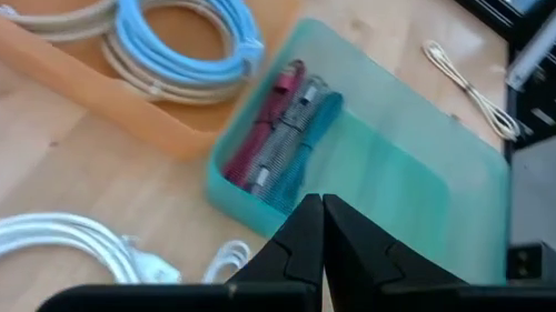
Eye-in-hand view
> I'd like to know the distance between the surface at (151, 71) and the surface at (28, 70). Use a full sentence.
distance from the surface at (151, 71) to the surface at (28, 70) is roughly 8.4 cm
> From the camera's point of view, is the surface at (28, 70) more than 11 cm away?
Yes.
> Taking 60 cm as the threshold, is the surface at (473, 272) beyond it from the camera?
No.
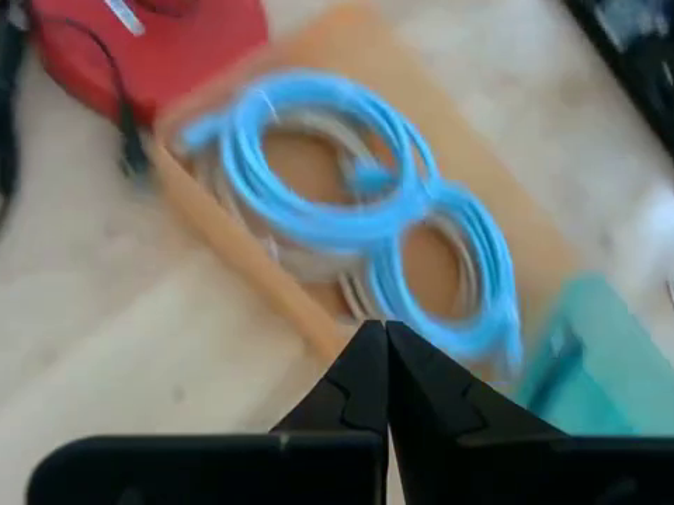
> I'd like to know the distance between the surface at (361, 302) and the surface at (180, 70). Use a full sentence.
distance from the surface at (361, 302) to the surface at (180, 70) is roughly 17.6 cm
> From the camera's point of view, is the surface at (180, 70) more than 50 cm away?
No.
> Taking 70 cm as the threshold, is the surface at (549, 302) beyond it from the camera?
No.
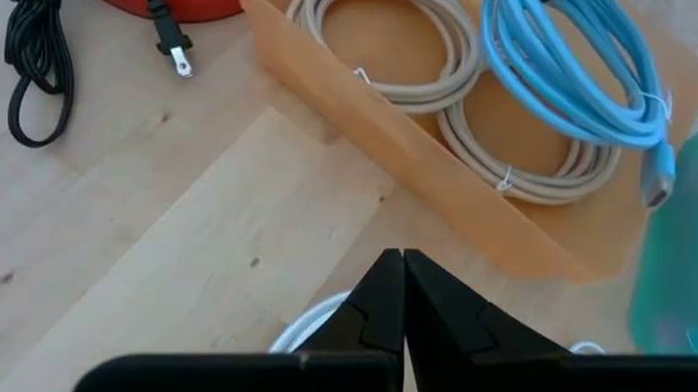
> I'd like to know the distance between the surface at (428, 80) and the surface at (289, 63). Use a full sentence.
distance from the surface at (428, 80) to the surface at (289, 63) is roughly 10.4 cm
> From the camera's point of view, is the surface at (296, 199) more than 60 cm away?
No.
> Taking 10 cm as the threshold, is the surface at (268, 306) beyond it from the camera?
Yes.
